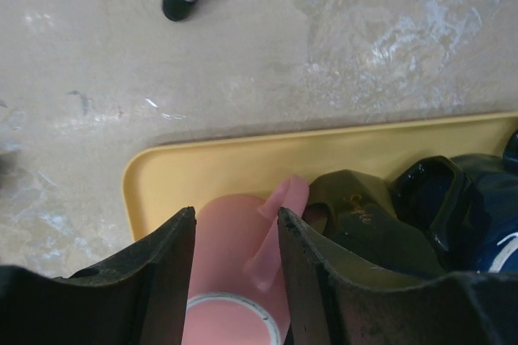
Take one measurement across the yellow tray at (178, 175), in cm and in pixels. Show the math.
Physical size: about 26.2 cm
Opposite edges: (123, 199), (481, 115)
Apparent size = sqrt((481 - 123)^2 + (199 - 115)^2) = 368 px
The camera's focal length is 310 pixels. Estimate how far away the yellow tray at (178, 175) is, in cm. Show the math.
Depth = focal length * physical size / apparent size = 310 * 26.2 / 368 = 22.1 cm
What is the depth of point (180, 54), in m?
0.219
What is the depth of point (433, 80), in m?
0.208
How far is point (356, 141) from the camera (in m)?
0.223
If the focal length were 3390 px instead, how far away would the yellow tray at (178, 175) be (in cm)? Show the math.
Depth = focal length * physical size / apparent size = 3390 * 26.2 / 368 = 241.4 cm
